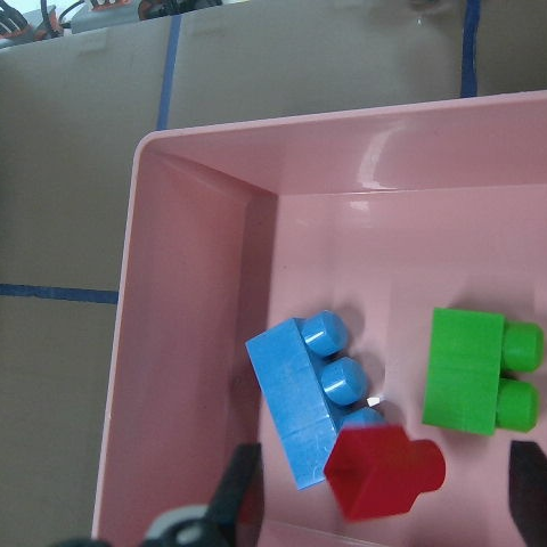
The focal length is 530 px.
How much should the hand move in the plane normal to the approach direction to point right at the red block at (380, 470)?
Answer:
4 mm right, 42 mm down
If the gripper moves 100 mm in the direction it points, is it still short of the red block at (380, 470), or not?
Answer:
No
